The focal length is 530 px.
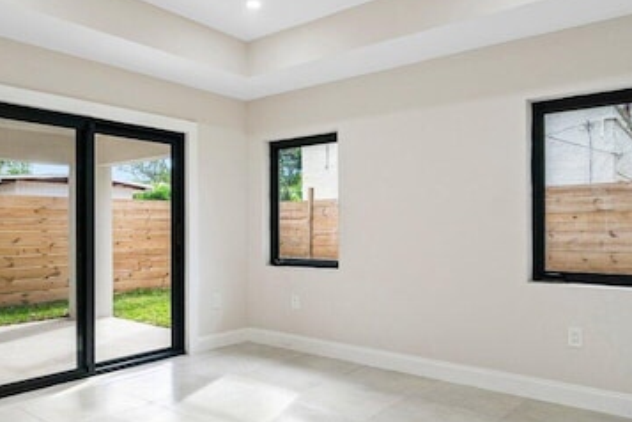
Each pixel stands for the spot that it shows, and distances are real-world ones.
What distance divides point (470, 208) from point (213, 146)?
94.4 inches

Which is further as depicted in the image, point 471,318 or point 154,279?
point 154,279

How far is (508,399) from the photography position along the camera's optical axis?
3.57 m

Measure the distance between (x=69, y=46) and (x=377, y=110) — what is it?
2.39 metres

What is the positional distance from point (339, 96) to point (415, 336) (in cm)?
210

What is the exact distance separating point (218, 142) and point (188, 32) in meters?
1.23

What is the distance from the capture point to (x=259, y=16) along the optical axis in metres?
4.00

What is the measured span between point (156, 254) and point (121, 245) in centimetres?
34

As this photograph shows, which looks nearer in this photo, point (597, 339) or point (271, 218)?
point (597, 339)

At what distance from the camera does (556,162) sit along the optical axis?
147 inches

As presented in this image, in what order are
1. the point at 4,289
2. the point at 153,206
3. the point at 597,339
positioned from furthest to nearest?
the point at 153,206, the point at 4,289, the point at 597,339

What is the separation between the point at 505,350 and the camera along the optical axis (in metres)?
3.73

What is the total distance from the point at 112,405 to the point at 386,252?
2304 mm

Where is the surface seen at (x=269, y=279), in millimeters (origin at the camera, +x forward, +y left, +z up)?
(5108, 458, -660)

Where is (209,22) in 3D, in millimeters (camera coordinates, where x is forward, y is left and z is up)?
(4074, 836, 1469)

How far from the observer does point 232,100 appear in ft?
16.9

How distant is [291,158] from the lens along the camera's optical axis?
202 inches

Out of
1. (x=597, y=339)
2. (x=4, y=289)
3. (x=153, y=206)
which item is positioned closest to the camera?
(x=597, y=339)

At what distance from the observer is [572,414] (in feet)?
10.9

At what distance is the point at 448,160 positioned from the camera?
4002 millimetres

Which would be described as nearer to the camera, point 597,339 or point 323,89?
point 597,339

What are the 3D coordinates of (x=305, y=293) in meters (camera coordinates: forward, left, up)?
(4.84, 0.11, -0.75)

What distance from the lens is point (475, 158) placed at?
389cm
